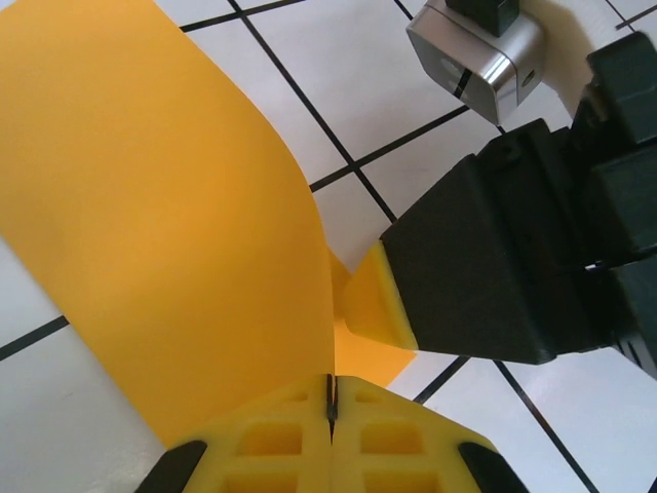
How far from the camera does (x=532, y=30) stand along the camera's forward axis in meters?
0.121

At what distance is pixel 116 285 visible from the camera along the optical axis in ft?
0.482

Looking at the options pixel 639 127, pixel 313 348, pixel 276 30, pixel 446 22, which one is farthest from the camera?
pixel 276 30

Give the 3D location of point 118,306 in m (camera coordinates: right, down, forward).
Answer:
(-0.075, 0.021, 0.145)

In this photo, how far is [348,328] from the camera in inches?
6.25

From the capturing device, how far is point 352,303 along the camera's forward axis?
0.150 m

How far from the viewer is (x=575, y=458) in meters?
0.179

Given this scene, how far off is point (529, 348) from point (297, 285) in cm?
9.2

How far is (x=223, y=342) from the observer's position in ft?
0.495

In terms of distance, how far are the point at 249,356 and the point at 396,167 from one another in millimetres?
117

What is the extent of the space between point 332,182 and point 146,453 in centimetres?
13.1

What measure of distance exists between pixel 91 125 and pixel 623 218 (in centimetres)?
18.1

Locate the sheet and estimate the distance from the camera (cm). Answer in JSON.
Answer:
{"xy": [154, 205], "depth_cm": 16.0}

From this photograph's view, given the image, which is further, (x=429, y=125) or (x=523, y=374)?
(x=429, y=125)

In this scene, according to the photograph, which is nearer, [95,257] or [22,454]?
[22,454]

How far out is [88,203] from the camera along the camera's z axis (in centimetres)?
15.4

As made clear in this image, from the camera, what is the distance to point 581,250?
101mm

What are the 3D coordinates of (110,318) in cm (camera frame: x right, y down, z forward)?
(-7.7, 2.5, 14.3)
